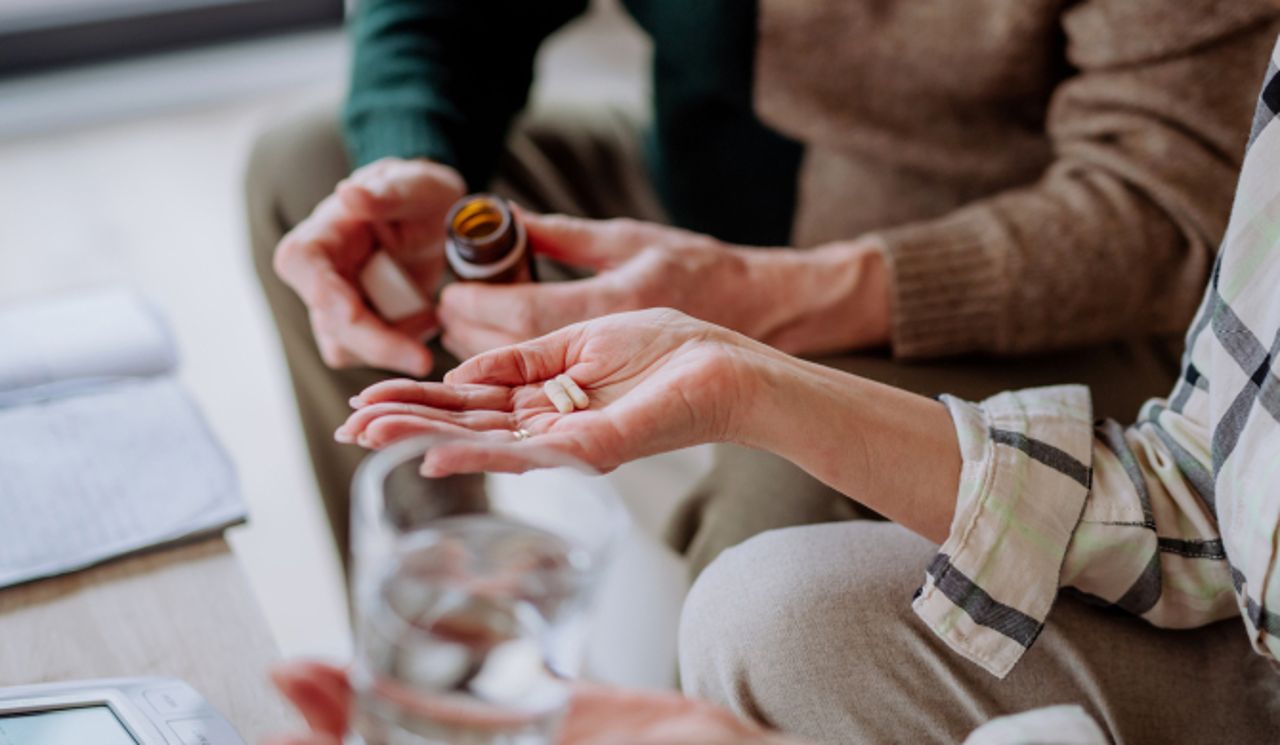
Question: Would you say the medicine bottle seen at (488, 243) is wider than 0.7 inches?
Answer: yep

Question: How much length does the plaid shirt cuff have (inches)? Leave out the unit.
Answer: 5.0

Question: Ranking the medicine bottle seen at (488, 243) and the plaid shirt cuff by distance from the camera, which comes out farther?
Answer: medicine bottle

